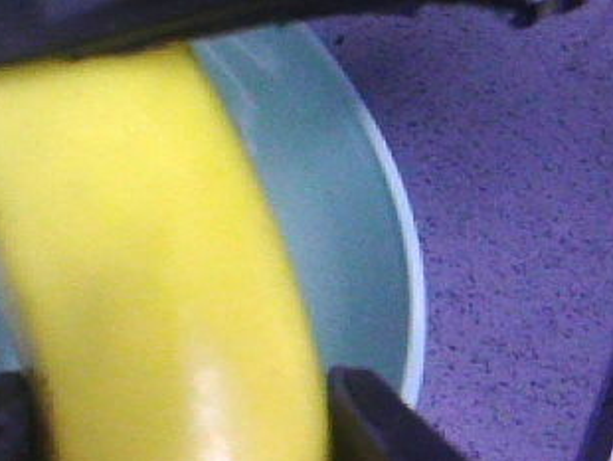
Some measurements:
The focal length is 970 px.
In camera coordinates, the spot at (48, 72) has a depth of 10.5 cm.
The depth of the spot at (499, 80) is 44.2 cm.
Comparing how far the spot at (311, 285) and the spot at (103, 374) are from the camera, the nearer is the spot at (103, 374).
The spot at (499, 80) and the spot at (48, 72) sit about 35.8 cm from each other.
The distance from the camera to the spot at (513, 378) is 34.8 cm.
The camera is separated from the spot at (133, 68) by 10.7 cm.
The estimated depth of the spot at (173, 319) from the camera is 9.8 cm.
